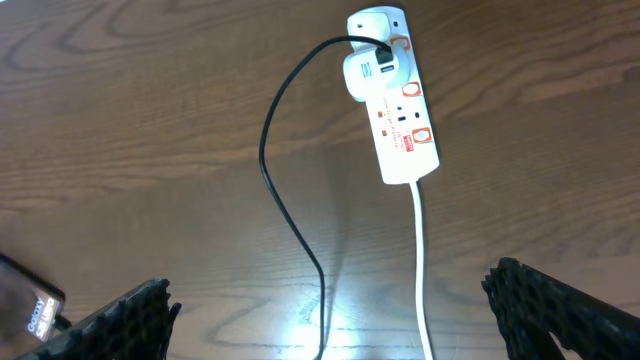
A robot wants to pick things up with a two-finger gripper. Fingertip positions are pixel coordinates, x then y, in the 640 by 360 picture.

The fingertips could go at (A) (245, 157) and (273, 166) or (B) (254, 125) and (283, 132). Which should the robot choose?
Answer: B

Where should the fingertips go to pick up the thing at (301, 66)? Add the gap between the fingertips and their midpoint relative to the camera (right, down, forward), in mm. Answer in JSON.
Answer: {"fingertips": [[261, 110], [282, 117]], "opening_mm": 31, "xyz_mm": [-59, -84, 424]}

